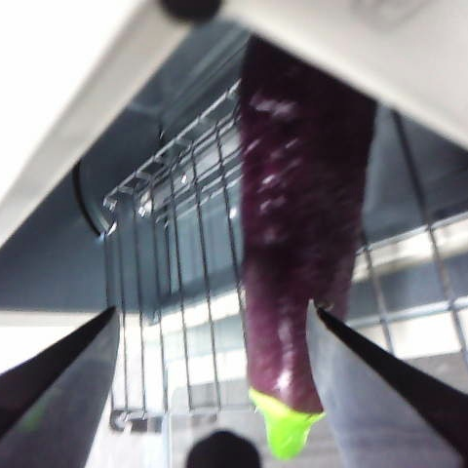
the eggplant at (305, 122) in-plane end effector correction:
Right by 26 mm and up by 56 mm.
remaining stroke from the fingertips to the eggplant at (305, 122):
17 mm.
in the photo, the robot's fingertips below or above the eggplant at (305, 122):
Below.
